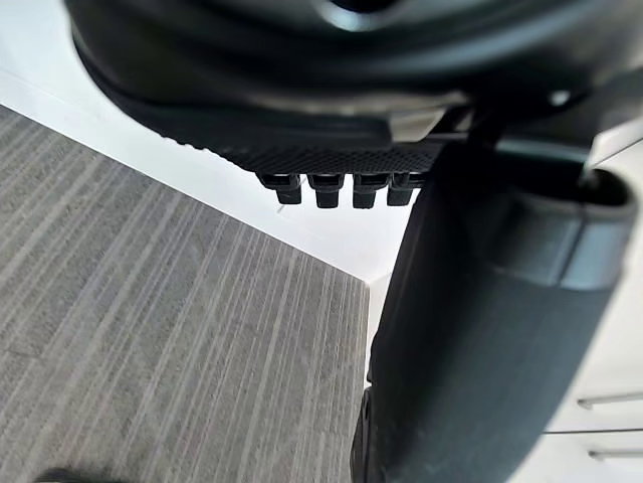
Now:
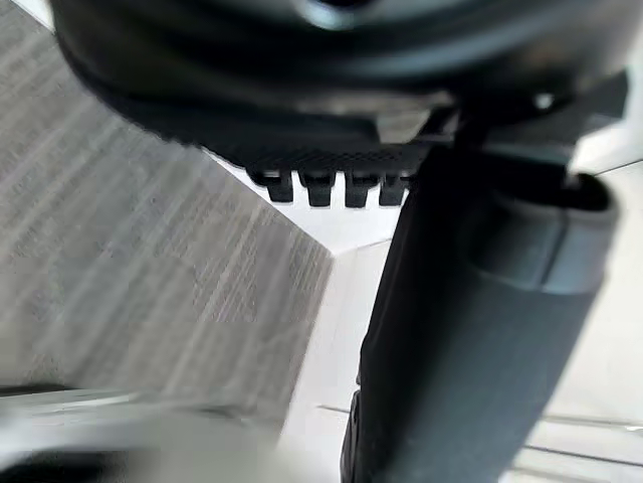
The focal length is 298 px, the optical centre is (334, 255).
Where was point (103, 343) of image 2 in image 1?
[189, 407]
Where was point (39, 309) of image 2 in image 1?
[132, 386]
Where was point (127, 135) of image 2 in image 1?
[178, 223]
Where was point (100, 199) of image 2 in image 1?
[165, 280]
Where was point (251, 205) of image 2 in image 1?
[287, 257]
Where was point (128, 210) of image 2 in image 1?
[188, 284]
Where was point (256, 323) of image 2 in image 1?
[313, 363]
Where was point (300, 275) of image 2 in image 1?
[342, 310]
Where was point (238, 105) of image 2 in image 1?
on the gripper
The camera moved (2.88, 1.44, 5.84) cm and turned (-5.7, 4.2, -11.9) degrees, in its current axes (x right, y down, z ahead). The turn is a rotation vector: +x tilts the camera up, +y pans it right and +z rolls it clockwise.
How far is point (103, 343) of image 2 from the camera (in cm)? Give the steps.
Same point in image 1: (189, 407)
Lens distortion: small
Without the rotation = (189, 407) rotated by (5.7, -4.2, 11.9) degrees = (142, 342)
Parallax in x = 142 - 103 = 39 px
Pixels from centre = 142 - 334 = -192 px
Depth = (focal length × move right - pixels from centre × move ahead) / parallax = (298 × 2.88 - (-192) × 5.84) / 39 = (858.24 - (-1121.28)) / 39 = 1979.52 / 39 = 50.8 cm
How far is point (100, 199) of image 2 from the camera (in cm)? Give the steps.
Same point in image 1: (165, 280)
Lens distortion: small
Without the rotation = (165, 280) rotated by (5.7, -4.2, 11.9) degrees = (136, 212)
Parallax in x = 136 - 100 = 36 px
Pixels from centre = 136 - 334 = -198 px
Depth = (focal length × move right - pixels from centre × move ahead) / parallax = (298 × 2.88 - (-198) × 5.84) / 36 = (858.24 - (-1156.32)) / 36 = 2014.56 / 36 = 56.0 cm
